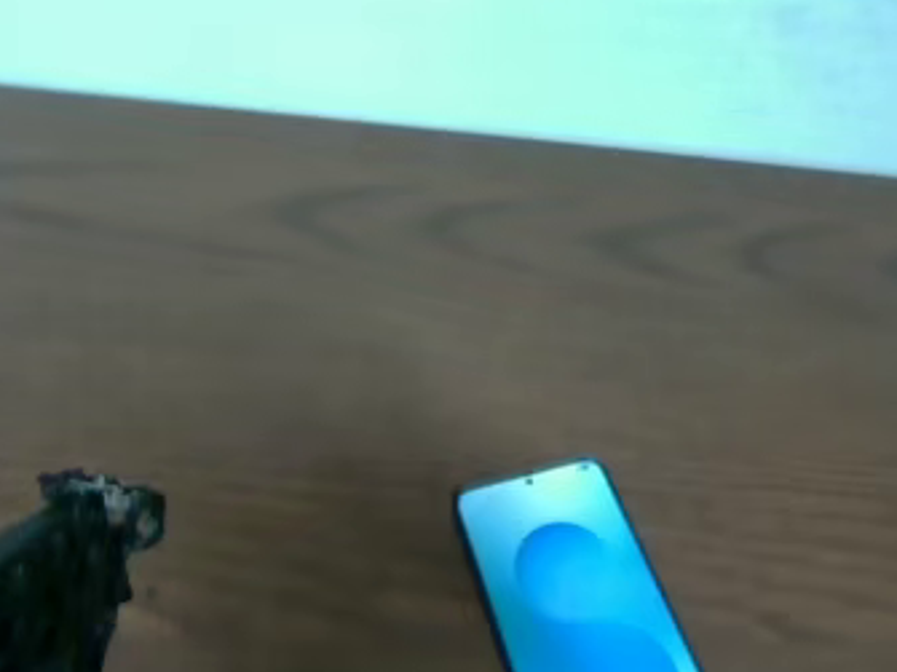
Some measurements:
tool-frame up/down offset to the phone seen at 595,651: 0.232 m down.
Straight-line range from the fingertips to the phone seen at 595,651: 0.291 m.
